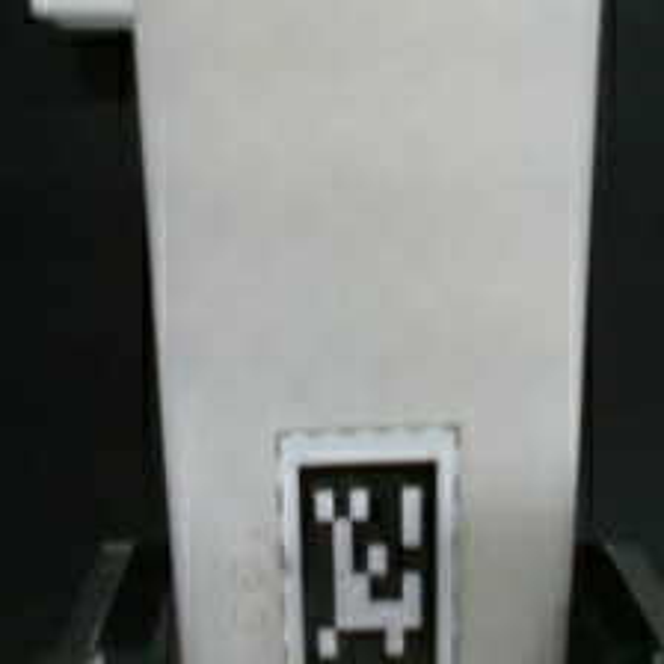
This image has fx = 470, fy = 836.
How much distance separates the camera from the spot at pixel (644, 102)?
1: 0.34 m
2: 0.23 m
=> 2
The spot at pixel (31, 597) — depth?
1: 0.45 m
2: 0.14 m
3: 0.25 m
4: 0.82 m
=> 3
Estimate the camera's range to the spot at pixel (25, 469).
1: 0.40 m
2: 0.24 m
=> 2
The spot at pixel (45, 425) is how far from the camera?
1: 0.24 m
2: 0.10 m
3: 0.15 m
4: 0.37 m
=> 1
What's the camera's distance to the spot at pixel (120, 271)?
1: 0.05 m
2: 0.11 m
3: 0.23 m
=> 3
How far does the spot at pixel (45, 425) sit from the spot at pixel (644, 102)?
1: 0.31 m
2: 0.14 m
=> 1
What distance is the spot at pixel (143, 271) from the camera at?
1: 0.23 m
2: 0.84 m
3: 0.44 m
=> 1
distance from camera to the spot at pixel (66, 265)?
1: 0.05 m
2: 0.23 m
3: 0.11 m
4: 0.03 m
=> 2
